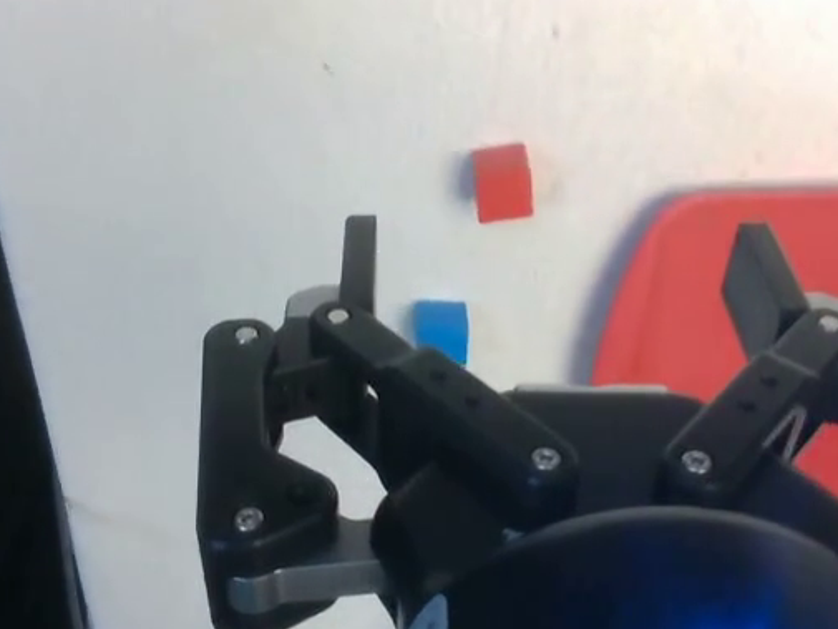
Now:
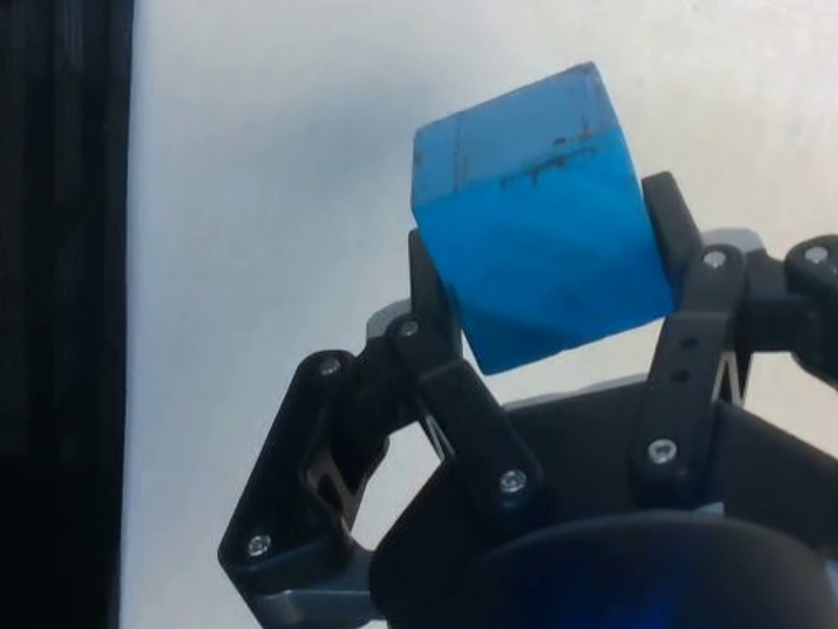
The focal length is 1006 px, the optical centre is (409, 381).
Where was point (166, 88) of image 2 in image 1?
out of view
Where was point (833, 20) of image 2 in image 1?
out of view
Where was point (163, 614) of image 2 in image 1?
[65, 362]
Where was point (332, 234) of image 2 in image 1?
[106, 15]
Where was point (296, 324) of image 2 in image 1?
[98, 96]
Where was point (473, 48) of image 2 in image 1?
out of view
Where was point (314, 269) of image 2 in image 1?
[100, 47]
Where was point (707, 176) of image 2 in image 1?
out of view
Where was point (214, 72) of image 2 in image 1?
out of view
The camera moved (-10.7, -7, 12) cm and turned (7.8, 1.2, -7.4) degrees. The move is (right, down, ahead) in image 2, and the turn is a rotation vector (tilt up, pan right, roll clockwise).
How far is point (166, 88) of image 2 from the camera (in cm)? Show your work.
Same point in image 1: out of view, so can't triangulate
Depth ≈ 35.9 cm
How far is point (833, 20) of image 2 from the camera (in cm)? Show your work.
Same point in image 1: out of view, so can't triangulate
Depth ≈ 33.5 cm
